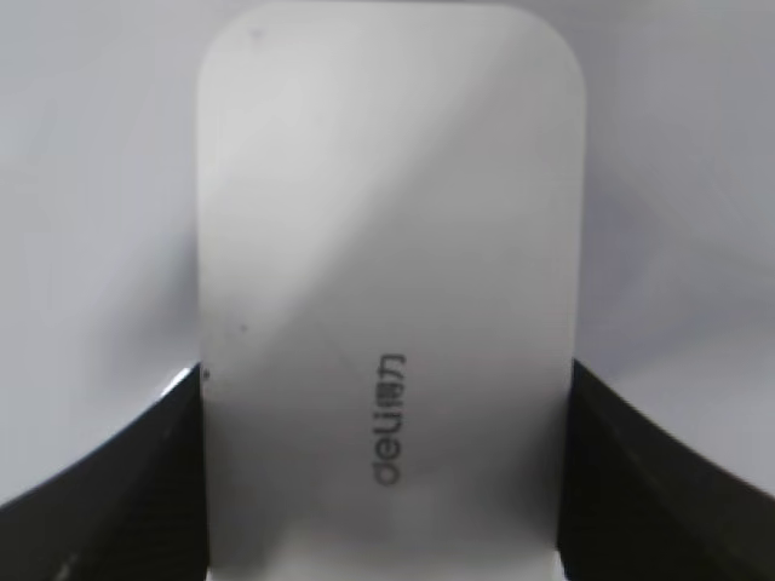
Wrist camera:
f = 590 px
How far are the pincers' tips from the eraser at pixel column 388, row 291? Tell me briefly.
Measured from the fingertips, the eraser at pixel column 388, row 291 is 34 millimeters away.
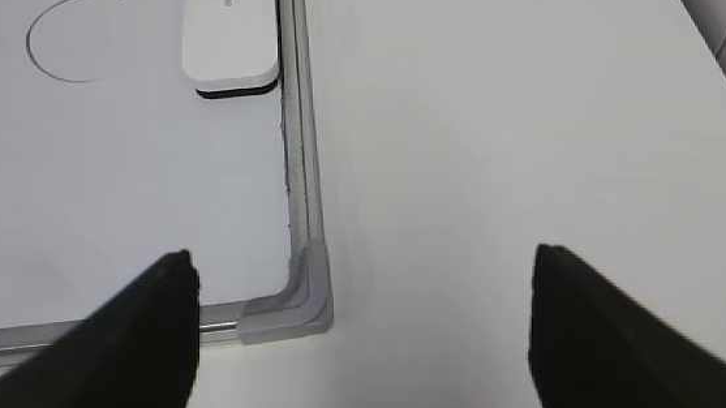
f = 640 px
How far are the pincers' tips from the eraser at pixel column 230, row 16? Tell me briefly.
Measured from the fingertips, the eraser at pixel column 230, row 16 is 338 millimeters away.
